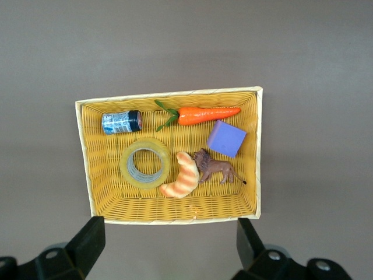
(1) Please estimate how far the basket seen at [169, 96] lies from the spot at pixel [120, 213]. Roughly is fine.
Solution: approx. 0.30 meters
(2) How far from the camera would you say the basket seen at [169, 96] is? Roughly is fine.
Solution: approx. 0.47 meters
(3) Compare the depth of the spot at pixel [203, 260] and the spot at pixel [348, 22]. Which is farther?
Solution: the spot at pixel [203, 260]
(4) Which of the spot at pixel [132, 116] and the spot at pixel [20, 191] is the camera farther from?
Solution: the spot at pixel [20, 191]
